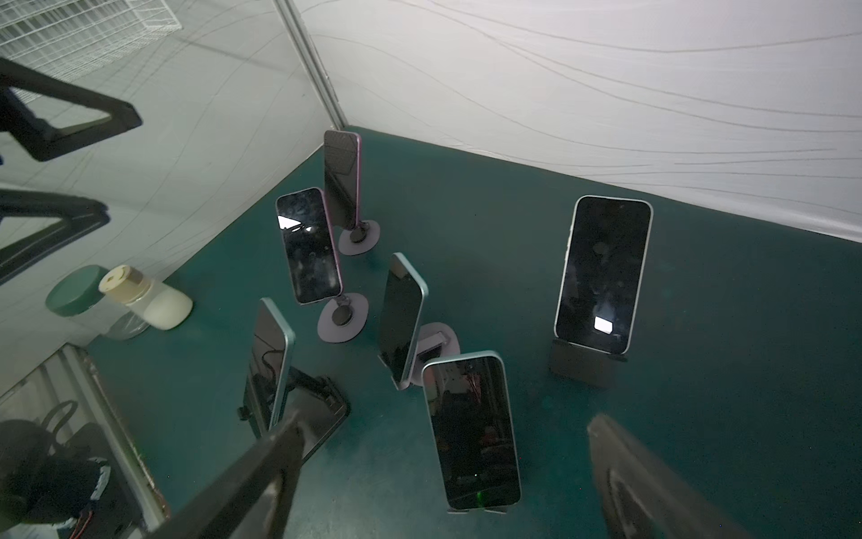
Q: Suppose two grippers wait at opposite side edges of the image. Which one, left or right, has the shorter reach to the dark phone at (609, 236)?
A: right
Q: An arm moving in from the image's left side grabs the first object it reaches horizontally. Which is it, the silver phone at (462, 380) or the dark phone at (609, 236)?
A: the silver phone
